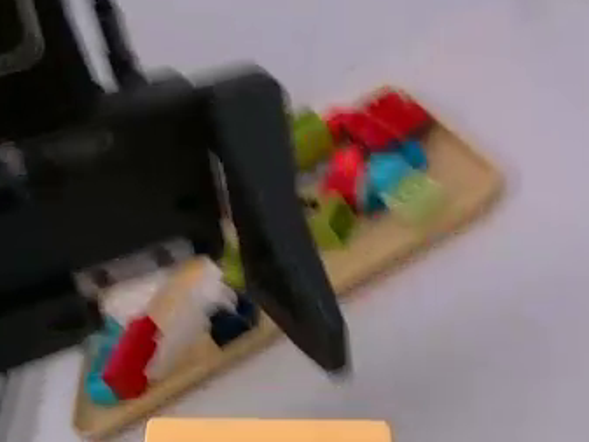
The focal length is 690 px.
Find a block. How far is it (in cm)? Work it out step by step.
Pixel: (416, 198)
Opposite edges: (398, 216), (434, 180)
Size in pixels = sqrt((434 - 398)^2 + (216 - 180)^2) = 51 px
Actual size: about 3.6 cm
Distance from the camera = focal length * actual size / size in pixels = 690 * 3.6 / 51 = 48.7 cm
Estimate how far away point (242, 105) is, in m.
0.175
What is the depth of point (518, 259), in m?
0.421
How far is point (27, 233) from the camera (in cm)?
18.4
